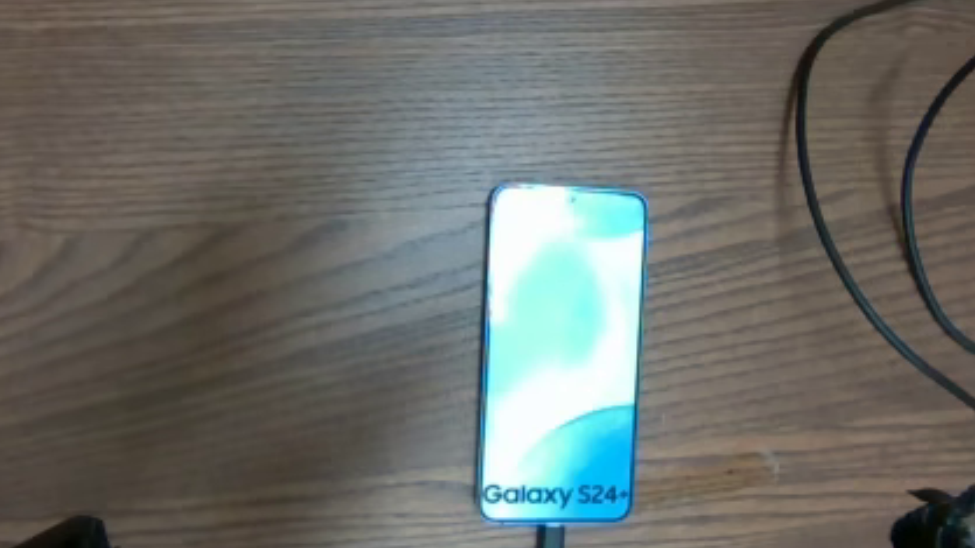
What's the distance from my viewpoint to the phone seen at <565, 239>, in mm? About 353mm
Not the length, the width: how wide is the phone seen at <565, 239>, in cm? About 7.3cm
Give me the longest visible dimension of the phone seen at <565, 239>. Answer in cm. About 15.7cm
